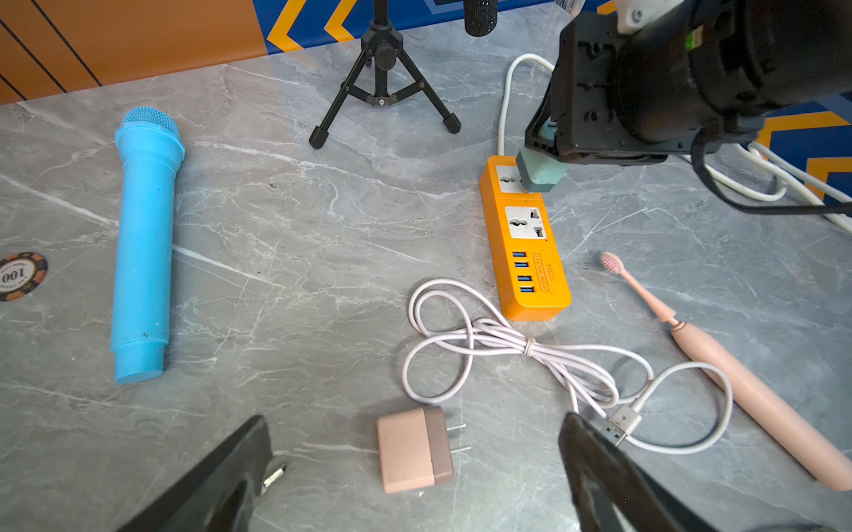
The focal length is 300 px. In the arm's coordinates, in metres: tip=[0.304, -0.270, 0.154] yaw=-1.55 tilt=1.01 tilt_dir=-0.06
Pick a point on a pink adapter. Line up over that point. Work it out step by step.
Pink adapter: at (415, 448)
Where the gripper would land: (395, 439)
Gap right in the image ≈ 0.012 m
Gap up in the image ≈ -0.005 m
Image right, in the arm's axes = (cos(yaw), sin(yaw)) = (cos(-1.55), sin(-1.55)) = (0.021, -1.000)
Image up, in the arm's axes = (-sin(yaw), cos(yaw)) = (1.000, 0.021)
Move = gap right * image right + gap up * image up = 0.012 * (0.021, -1.000) + (-0.005) * (1.000, 0.021) = (-0.005, -0.012) m
Target = tip + move = (0.304, -0.270) + (-0.005, -0.012) = (0.299, -0.282) m
Distance to move = sqrt((-0.005)^2 + (-0.012)^2) = 0.013 m
Lined up before moving (within 0.02 m)? 0.013 < 0.02, so yes
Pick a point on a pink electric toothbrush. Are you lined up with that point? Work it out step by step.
Pink electric toothbrush: at (737, 373)
Where the gripper would land: (395, 439)
Gap right in the image ≈ 0.277 m
Gap up in the image ≈ 0.043 m
Image right, in the arm's axes = (cos(yaw), sin(yaw)) = (cos(-1.55), sin(-1.55)) = (0.021, -1.000)
Image up, in the arm's axes = (-sin(yaw), cos(yaw)) = (1.000, 0.021)
Move = gap right * image right + gap up * image up = 0.277 * (0.021, -1.000) + 0.043 * (1.000, 0.021) = (0.049, -0.276) m
Target = tip + move = (0.304, -0.270) + (0.049, -0.276) = (0.353, -0.546) m
Distance to move = sqrt(0.049^2 + (-0.276)^2) = 0.280 m
Lined up (within 0.02 m)? 0.280 >= 0.02, so no
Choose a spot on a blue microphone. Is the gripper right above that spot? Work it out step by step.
Blue microphone: at (143, 239)
Where the gripper would land: (395, 439)
Gap right in the image ≈ -0.199 m
Gap up in the image ≈ 0.126 m
Image right, in the arm's axes = (cos(yaw), sin(yaw)) = (cos(-1.55), sin(-1.55)) = (0.021, -1.000)
Image up, in the arm's axes = (-sin(yaw), cos(yaw)) = (1.000, 0.021)
Move = gap right * image right + gap up * image up = -0.199 * (0.021, -1.000) + 0.126 * (1.000, 0.021) = (0.122, 0.202) m
Target = tip + move = (0.304, -0.270) + (0.122, 0.202) = (0.426, -0.068) m
Distance to move = sqrt(0.122^2 + 0.202^2) = 0.236 m
Lined up (within 0.02 m)? 0.236 >= 0.02, so no
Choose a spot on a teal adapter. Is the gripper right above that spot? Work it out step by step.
Teal adapter: at (539, 173)
Where the gripper would land: (395, 439)
Gap right in the image ≈ 0.112 m
Gap up in the image ≈ 0.183 m
Image right, in the arm's axes = (cos(yaw), sin(yaw)) = (cos(-1.55), sin(-1.55)) = (0.021, -1.000)
Image up, in the arm's axes = (-sin(yaw), cos(yaw)) = (1.000, 0.021)
Move = gap right * image right + gap up * image up = 0.112 * (0.021, -1.000) + 0.183 * (1.000, 0.021) = (0.185, -0.108) m
Target = tip + move = (0.304, -0.270) + (0.185, -0.108) = (0.489, -0.378) m
Distance to move = sqrt(0.185^2 + (-0.108)^2) = 0.214 m
Lined up (within 0.02 m)? 0.214 >= 0.02, so no
